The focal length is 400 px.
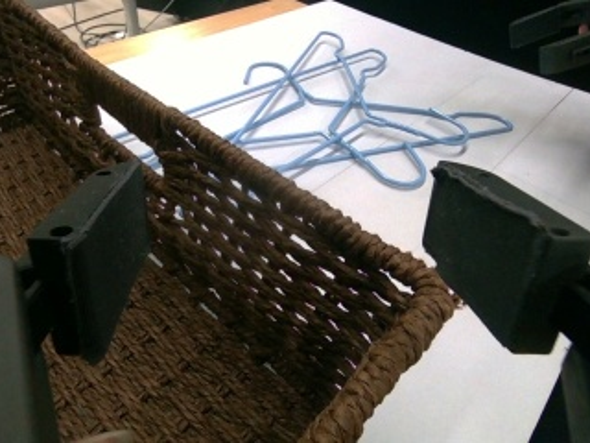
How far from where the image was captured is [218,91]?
428mm

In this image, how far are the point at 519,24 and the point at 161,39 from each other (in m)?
0.434

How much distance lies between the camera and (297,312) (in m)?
0.179

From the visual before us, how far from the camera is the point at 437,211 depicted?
4.28 inches

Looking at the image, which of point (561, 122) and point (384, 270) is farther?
point (561, 122)

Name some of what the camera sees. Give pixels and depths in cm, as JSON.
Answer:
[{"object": "woven basket", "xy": [259, 198], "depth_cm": 16.7}]

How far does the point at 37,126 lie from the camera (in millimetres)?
336

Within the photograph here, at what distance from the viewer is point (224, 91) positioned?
0.430 metres

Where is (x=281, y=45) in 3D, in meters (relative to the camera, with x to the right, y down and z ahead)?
(-0.019, -0.235, 0.534)

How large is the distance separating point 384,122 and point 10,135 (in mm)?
351

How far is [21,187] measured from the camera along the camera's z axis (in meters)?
0.284

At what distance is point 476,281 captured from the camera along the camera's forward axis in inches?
3.74

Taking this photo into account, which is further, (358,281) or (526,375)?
(526,375)

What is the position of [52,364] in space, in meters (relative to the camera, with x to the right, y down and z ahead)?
(-0.128, 0.076, 0.200)

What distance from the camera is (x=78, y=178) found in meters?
0.302

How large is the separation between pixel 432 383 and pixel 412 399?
0.017 m

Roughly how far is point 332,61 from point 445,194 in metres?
0.450

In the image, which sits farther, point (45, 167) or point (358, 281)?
point (45, 167)
